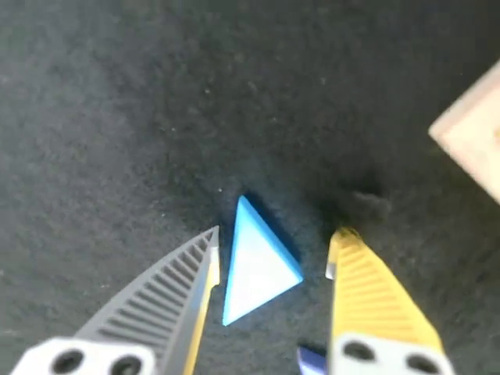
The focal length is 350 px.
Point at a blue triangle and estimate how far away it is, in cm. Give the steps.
Location: (258, 262)
Endpoints: (231, 260), (300, 269)
Span in the image = √((300 − 231)² + (269 − 260)²) = 70 px
Physical span ≈ 2.3 cm
Distance = focal length × physical span ÷ span in the image = 350 × 2.3 ÷ 70 = 11.5 cm
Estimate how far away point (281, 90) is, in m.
0.093
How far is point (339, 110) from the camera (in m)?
0.095
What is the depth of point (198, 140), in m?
0.100
